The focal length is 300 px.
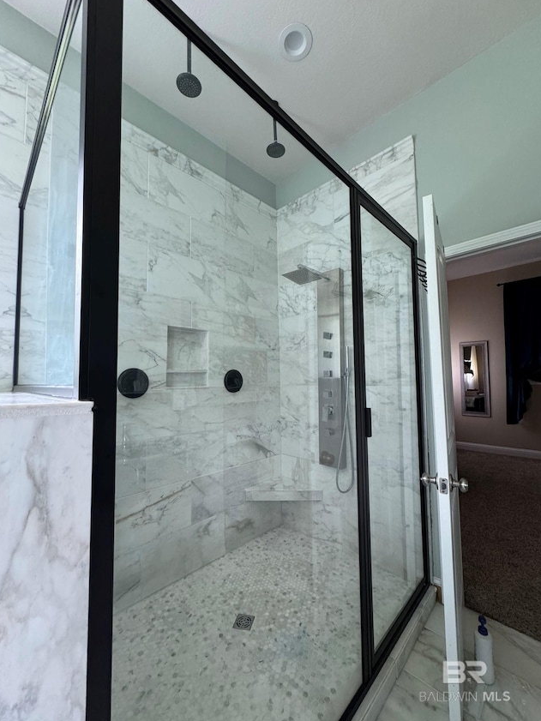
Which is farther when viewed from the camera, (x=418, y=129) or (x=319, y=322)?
(x=418, y=129)

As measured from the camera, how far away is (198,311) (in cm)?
92

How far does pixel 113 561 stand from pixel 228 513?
0.52 metres

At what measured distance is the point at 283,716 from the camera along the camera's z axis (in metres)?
0.95

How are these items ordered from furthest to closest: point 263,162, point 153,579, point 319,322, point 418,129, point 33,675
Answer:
point 418,129 → point 319,322 → point 263,162 → point 153,579 → point 33,675

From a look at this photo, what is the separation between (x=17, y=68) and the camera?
1.22 metres

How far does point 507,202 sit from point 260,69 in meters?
1.51

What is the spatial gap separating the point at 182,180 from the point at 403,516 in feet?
6.03

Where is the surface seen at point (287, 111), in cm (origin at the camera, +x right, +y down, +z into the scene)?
(11, -162, 198)

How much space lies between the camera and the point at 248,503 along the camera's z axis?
3.32ft

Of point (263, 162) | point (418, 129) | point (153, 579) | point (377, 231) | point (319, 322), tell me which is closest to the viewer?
point (153, 579)

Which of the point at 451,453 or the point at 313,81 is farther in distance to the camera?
the point at 313,81

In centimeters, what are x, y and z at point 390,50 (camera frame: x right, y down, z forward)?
(63, -163, 160)

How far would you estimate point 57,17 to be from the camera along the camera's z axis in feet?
3.83

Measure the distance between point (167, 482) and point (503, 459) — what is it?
503 centimetres

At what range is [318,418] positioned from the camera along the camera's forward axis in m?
1.21

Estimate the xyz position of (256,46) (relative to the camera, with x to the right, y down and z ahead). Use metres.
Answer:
(-0.07, -1.61, 1.57)

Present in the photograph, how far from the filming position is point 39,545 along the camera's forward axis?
382 millimetres

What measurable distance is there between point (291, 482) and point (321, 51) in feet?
7.00

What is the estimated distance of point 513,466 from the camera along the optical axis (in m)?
3.87

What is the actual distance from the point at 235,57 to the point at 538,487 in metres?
4.49

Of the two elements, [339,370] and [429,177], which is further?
[429,177]

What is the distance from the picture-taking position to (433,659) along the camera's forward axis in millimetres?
1320
